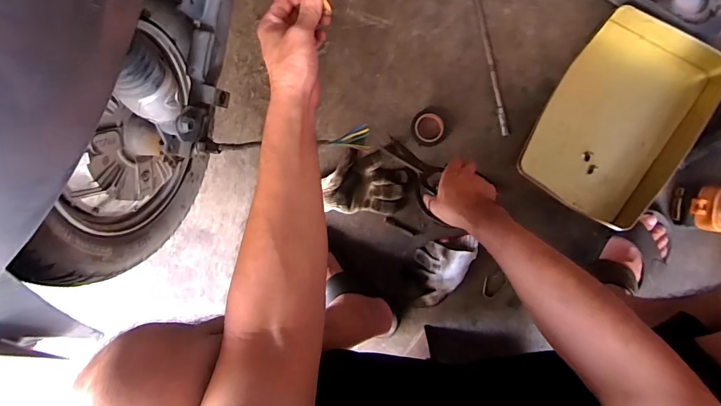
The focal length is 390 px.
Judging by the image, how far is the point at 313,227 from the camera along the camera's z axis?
385mm

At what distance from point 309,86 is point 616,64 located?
0.550 metres

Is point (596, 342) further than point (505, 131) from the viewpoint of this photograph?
No

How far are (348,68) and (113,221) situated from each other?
44.5 cm

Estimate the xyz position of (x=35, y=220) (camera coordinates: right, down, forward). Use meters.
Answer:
(-0.235, 0.012, 0.282)

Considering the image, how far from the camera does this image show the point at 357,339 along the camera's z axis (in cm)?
59.8

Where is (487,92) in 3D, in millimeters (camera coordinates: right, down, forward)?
(220, -192, 678)

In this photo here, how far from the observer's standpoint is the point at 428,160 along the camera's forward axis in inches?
28.56

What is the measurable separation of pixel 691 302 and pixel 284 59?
50.4 centimetres

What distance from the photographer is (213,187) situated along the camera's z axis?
29.39 inches

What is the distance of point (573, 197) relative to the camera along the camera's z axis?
67.4 centimetres

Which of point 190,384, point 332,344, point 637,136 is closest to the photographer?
point 190,384

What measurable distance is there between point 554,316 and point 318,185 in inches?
10.72

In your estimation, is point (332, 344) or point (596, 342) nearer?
point (596, 342)

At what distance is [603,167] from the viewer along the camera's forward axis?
2.210 ft

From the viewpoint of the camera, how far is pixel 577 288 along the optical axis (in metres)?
0.377

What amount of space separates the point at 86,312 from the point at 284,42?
0.575 metres

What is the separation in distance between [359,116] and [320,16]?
30.2cm

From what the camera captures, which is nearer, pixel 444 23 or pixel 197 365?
pixel 197 365

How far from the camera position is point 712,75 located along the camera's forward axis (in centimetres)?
62.6

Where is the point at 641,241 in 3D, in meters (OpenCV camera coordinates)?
(0.457, 0.062, 0.636)

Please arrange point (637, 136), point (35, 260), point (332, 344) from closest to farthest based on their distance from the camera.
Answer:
point (35, 260), point (332, 344), point (637, 136)

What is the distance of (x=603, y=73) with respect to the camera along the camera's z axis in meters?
0.653
